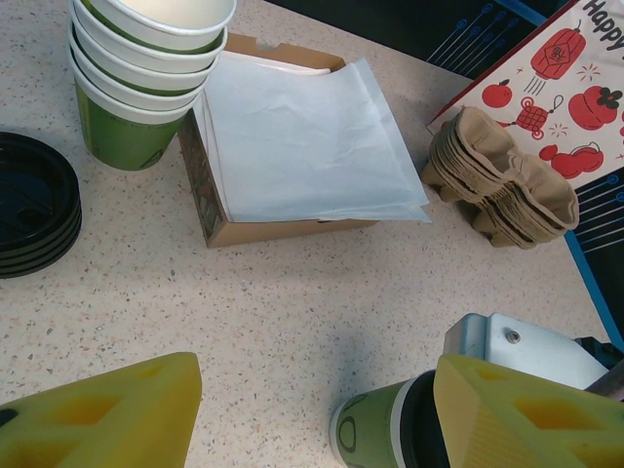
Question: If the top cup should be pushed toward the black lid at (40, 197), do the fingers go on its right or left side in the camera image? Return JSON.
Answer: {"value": "right"}

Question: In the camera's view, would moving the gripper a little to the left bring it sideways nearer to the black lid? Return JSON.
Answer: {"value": "yes"}

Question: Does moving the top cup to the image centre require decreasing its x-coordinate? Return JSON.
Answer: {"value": "no"}

